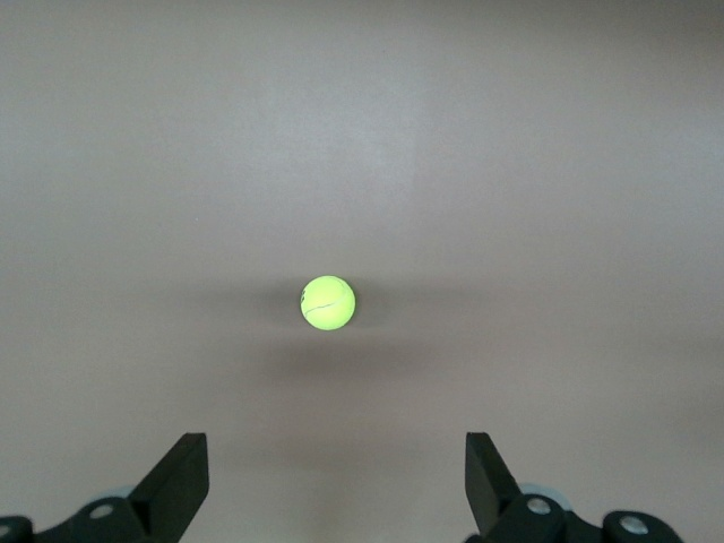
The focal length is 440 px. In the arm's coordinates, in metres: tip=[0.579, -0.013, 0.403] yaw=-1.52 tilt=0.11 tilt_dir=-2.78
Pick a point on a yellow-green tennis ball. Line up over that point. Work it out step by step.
Yellow-green tennis ball: at (328, 296)
Spot straight below the gripper: (346, 266)
Offset right in the image ≈ -0.020 m
Offset up in the image ≈ -0.025 m
Image right, in the arm's axes = (cos(yaw), sin(yaw)) = (cos(-1.52), sin(-1.52)) = (0.051, -0.999)
Image up, in the arm's axes = (-sin(yaw), cos(yaw)) = (0.999, 0.051)
Move = offset right × image right + offset up × image up = -0.020 × (0.051, -0.999) + (-0.025) × (0.999, 0.051) = (-0.026, 0.019) m
Target = tip + move = (0.579, -0.013) + (-0.026, 0.019) = (0.553, 0.006) m
Distance to move = √((-0.026)² + 0.019²) = 0.032 m
Lined up before the move (within 0.02 m)? 0.032 ≥ 0.02, so no
